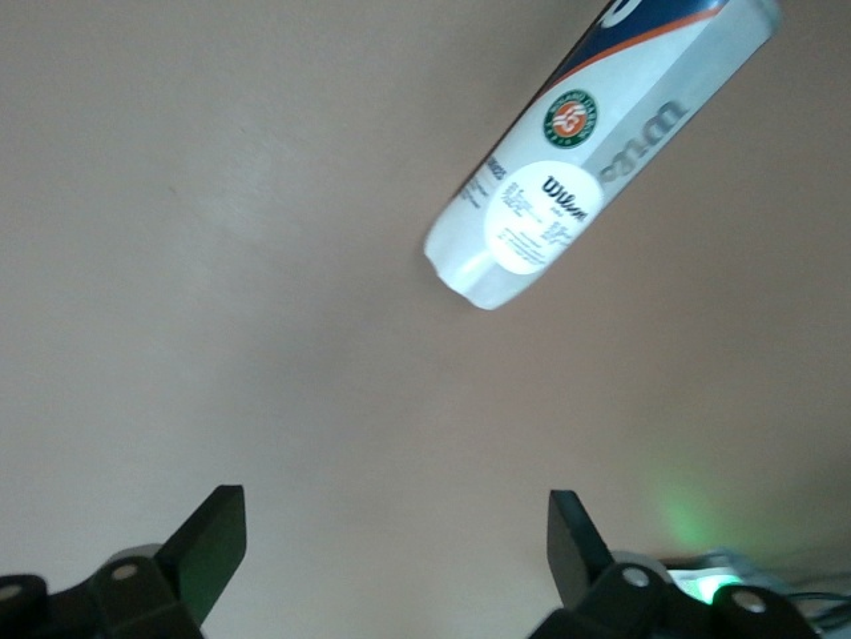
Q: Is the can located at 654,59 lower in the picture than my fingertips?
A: no
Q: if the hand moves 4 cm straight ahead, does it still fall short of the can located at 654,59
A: yes
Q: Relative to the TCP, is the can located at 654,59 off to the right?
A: yes
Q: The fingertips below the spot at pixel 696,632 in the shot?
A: no
